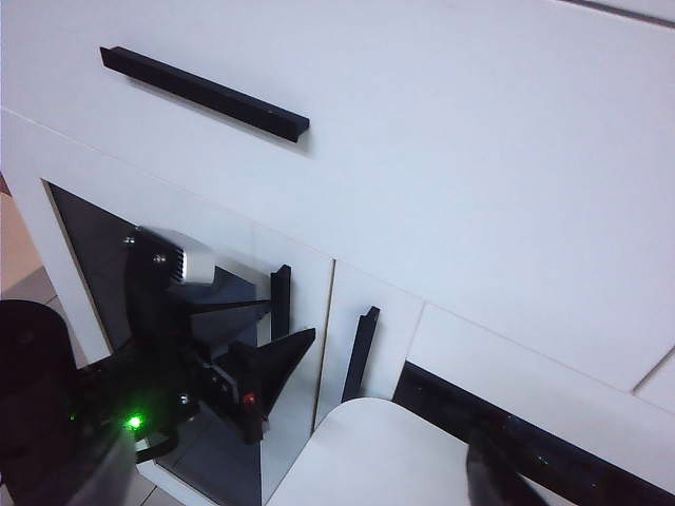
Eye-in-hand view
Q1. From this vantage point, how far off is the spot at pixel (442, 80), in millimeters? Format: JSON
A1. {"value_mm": 225}

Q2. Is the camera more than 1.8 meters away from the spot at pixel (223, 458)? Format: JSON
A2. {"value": false}

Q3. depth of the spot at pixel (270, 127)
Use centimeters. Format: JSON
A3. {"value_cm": 27.4}

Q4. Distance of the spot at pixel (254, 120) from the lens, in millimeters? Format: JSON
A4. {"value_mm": 278}

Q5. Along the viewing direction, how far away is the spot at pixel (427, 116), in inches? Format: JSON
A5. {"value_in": 9.4}

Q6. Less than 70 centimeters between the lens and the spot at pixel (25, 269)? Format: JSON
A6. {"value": false}

